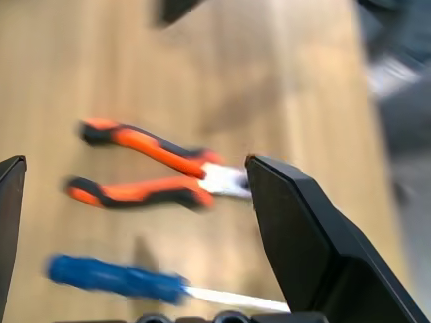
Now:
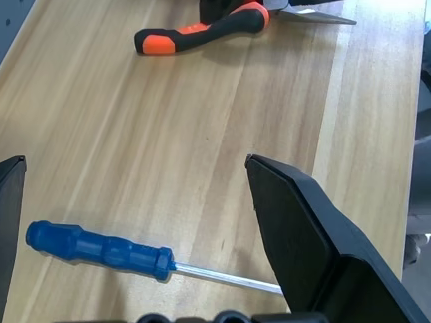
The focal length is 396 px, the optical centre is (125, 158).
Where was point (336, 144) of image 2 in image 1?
[308, 145]
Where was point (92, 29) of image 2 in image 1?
[41, 96]
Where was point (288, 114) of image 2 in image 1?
[254, 129]
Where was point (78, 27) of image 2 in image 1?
[27, 98]
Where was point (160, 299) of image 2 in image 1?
out of view
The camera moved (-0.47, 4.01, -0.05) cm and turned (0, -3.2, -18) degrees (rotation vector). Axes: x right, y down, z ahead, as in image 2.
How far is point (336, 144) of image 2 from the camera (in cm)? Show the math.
Match in image 1: (308, 145)
Lens distortion: small
Corrected for the turn = (308, 145) rotated by (0, 3.2, 18) degrees = (330, 207)
Parallax in y = 207 − 144 = 63 px
Pixels from centre = 207 − 158 = 49 px
Depth = (focal length × move down − pixels from centre × move ahead) ÷ parallax = (396 × 4.01 − 49 × (-0.05)) ÷ 63 = (1587.96 − (-2.45)) ÷ 63 = 1590.41 ÷ 63 = 25.2 cm
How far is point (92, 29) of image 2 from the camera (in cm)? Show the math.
Match in image 1: (41, 96)
Lens distortion: small
Corrected for the turn = (41, 96) rotated by (0, 3.2, 18) degrees = (86, 77)
Parallax in y = 77 − 29 = 48 px
Pixels from centre = 77 − 158 = -81 px
Depth = (focal length × move down − pixels from centre × move ahead) ÷ parallax = (396 × 4.01 − (-81) × (-0.05)) ÷ 48 = (1587.96 − 4.05) ÷ 48 = 1583.91 ÷ 48 = 33.0 cm
